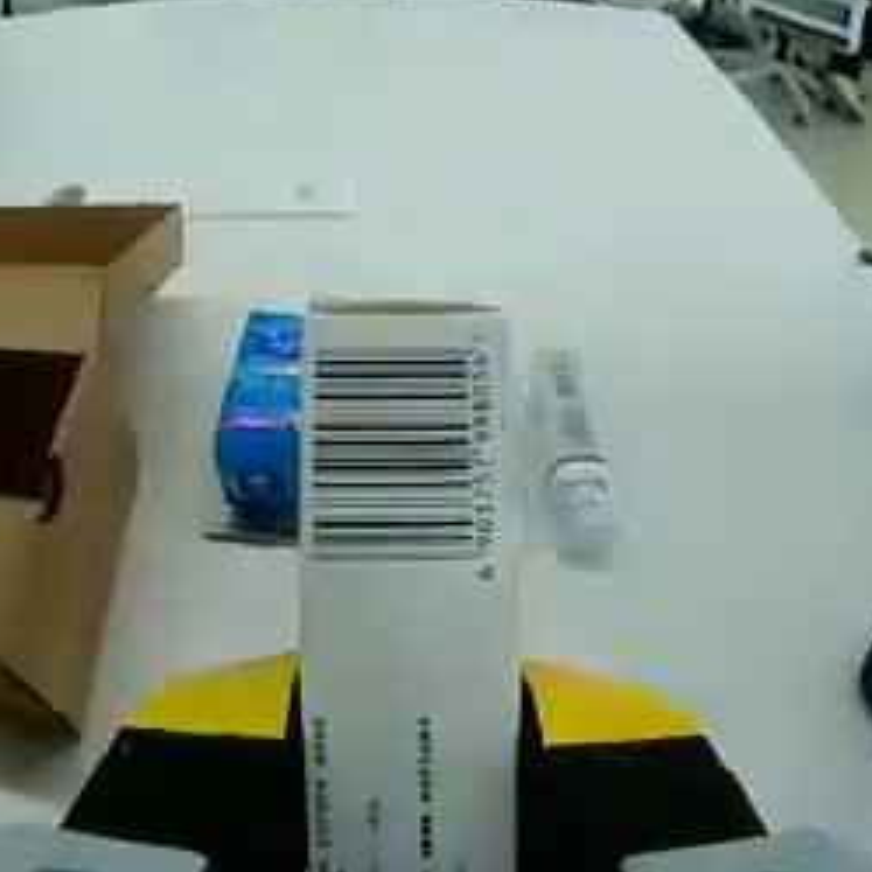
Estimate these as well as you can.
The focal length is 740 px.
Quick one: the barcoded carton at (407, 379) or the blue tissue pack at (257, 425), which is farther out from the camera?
the blue tissue pack

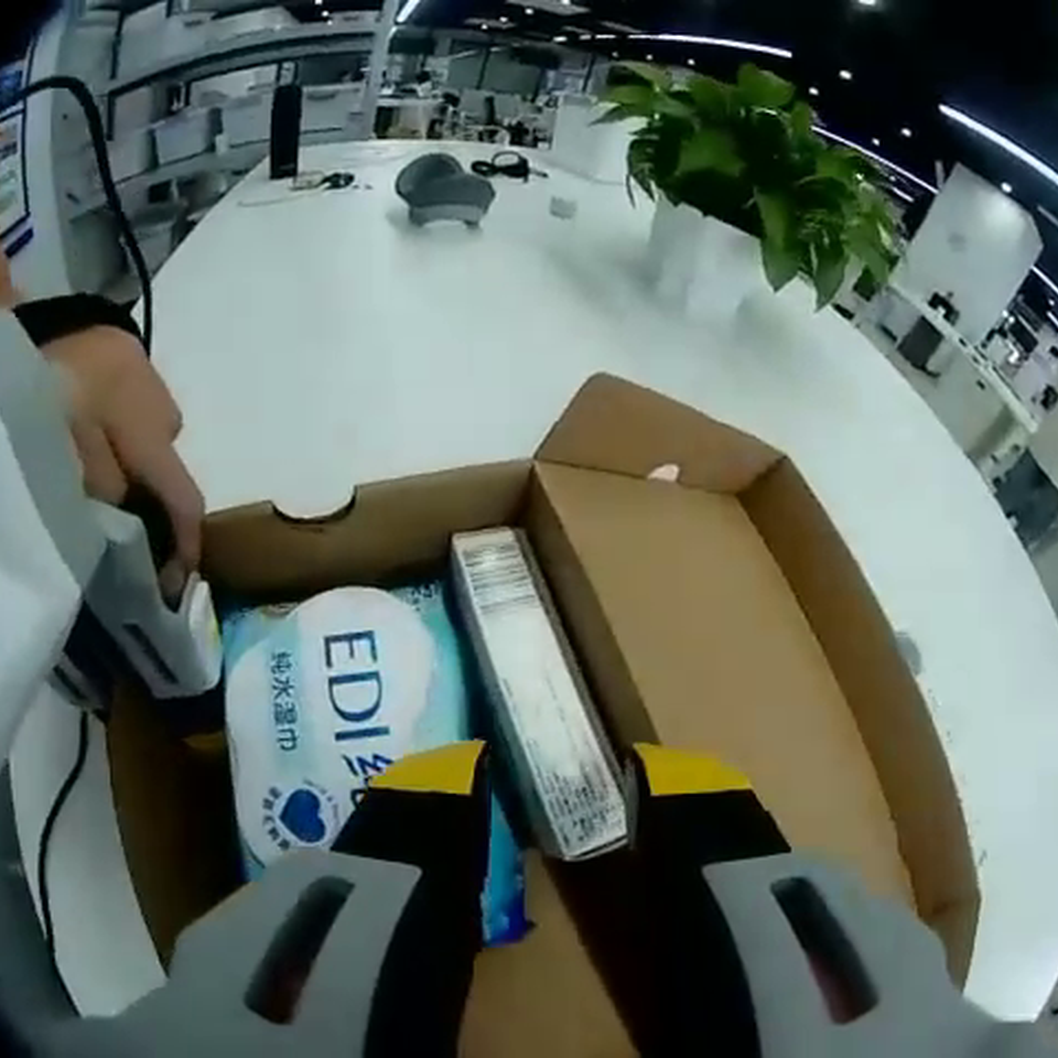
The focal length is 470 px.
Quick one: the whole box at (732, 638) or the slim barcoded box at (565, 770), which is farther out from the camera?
the whole box

